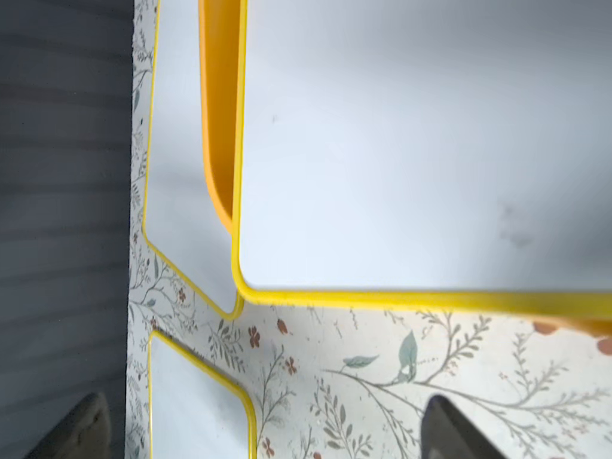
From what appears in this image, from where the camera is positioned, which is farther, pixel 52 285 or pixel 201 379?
pixel 52 285

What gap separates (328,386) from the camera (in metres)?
0.28

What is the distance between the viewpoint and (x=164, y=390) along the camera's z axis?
47.1 centimetres

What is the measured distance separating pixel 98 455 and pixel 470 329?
0.544ft

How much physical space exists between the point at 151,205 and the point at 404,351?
344 mm

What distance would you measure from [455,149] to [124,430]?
68.0cm

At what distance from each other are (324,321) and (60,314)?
43.8cm

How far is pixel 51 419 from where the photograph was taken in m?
0.56

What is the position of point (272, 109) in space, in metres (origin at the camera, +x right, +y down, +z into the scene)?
(-0.016, -0.053, 0.184)

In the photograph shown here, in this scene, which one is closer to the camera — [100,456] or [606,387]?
[100,456]

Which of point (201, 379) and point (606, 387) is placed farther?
point (201, 379)

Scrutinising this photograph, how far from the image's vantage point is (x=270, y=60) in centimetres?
18.5

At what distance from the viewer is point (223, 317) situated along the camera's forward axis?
0.36 metres

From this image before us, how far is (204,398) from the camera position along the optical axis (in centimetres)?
40.1

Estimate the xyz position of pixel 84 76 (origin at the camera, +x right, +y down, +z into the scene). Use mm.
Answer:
(-286, -184, 480)

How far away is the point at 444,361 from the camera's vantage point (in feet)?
0.70

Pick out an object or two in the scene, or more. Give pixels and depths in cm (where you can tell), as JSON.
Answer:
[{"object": "box", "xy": [215, 54], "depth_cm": 22.3}, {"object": "board", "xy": [519, 85]}]

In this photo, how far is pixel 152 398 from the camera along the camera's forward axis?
495mm
